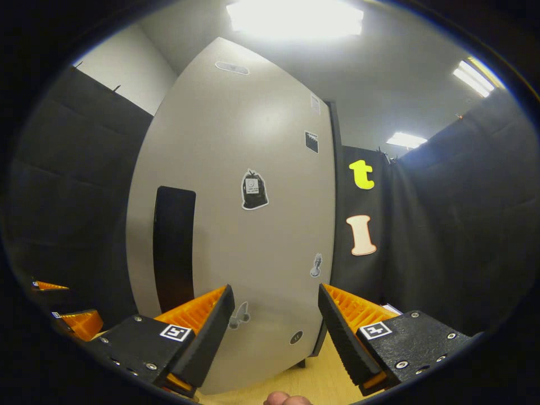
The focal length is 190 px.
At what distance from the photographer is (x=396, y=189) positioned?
3.460ft

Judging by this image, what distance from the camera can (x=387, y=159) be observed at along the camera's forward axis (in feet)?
4.136

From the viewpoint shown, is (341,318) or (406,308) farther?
(406,308)

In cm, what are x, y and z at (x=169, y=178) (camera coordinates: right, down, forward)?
(-8.2, -2.2, 13.0)

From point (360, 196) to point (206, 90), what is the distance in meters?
1.153

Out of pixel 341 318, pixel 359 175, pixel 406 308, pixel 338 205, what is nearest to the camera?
pixel 341 318

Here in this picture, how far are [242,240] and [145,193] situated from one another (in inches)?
4.34

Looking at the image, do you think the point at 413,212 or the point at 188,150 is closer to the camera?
the point at 188,150

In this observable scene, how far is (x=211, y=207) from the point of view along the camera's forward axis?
0.159 m

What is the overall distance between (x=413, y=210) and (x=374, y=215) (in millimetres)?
277

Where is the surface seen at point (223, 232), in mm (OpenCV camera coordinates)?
(-45, 32, 167)

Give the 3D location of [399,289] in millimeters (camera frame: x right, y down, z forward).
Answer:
(743, 566, 723)

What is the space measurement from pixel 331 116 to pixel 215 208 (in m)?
0.428

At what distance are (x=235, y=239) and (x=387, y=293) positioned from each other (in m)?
1.098

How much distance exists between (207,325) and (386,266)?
3.746 feet

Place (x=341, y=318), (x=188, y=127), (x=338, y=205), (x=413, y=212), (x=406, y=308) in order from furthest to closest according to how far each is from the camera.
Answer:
1. (x=413, y=212)
2. (x=406, y=308)
3. (x=338, y=205)
4. (x=188, y=127)
5. (x=341, y=318)

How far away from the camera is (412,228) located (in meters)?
0.835

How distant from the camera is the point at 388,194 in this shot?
3.596 ft

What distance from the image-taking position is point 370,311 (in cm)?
7.8

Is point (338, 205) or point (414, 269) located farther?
point (414, 269)

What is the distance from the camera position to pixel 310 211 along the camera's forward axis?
0.293m

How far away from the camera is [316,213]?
1.007ft

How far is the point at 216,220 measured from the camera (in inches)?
6.37
